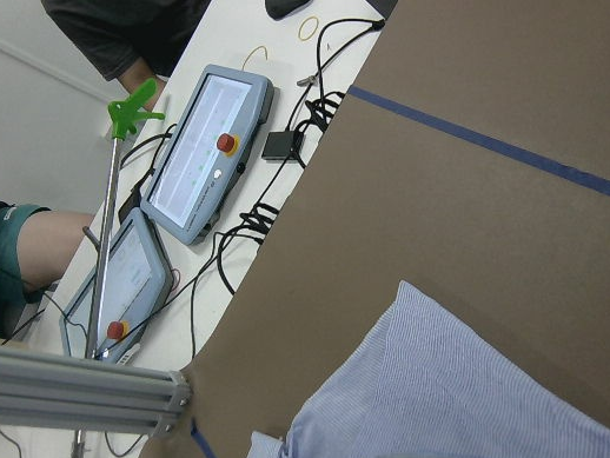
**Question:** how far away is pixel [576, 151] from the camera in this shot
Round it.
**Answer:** 40 cm

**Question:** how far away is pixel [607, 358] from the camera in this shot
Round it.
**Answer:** 34 cm

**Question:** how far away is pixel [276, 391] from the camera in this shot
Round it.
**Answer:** 53 cm

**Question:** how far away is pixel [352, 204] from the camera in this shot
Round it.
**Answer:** 54 cm

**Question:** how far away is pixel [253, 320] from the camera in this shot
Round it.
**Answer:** 59 cm

